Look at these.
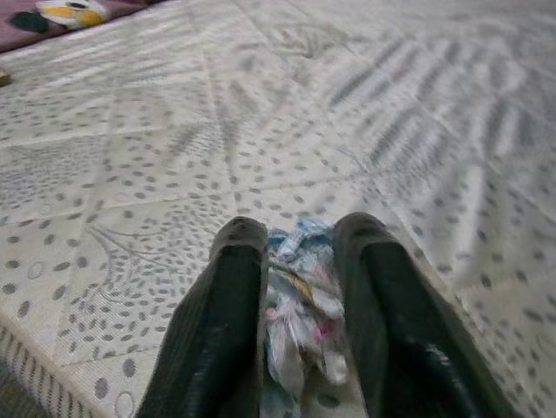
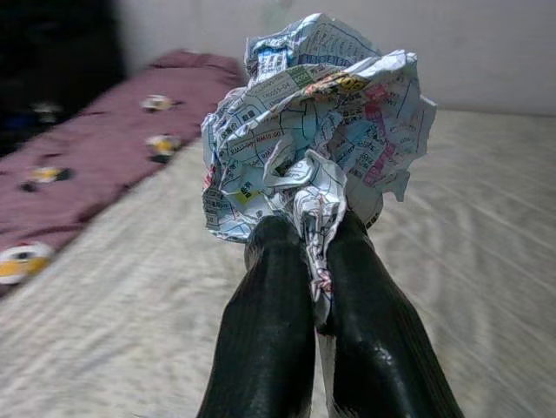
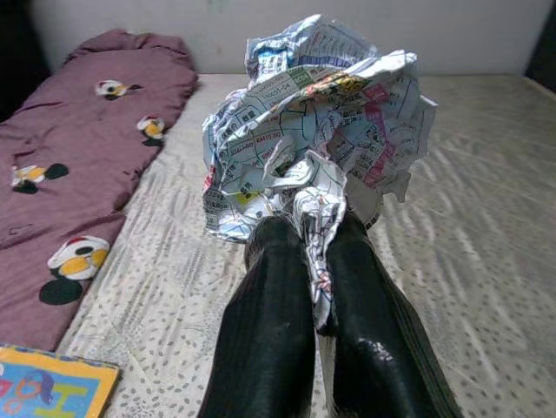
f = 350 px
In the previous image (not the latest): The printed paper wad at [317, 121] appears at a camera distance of 10 cm.
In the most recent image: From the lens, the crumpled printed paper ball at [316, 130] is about 11 cm away.
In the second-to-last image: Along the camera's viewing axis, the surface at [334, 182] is 9 cm out.
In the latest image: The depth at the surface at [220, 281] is 55 cm.
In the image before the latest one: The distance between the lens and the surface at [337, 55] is 11 cm.
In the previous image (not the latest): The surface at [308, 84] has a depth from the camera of 10 cm.
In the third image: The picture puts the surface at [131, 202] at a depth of 71 cm.
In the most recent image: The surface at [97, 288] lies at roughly 55 cm from the camera.
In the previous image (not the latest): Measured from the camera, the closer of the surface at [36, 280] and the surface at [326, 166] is the surface at [326, 166].
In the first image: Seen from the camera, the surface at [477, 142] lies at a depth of 29 cm.
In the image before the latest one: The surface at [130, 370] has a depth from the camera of 45 cm.
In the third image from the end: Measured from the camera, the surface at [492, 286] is 18 cm away.
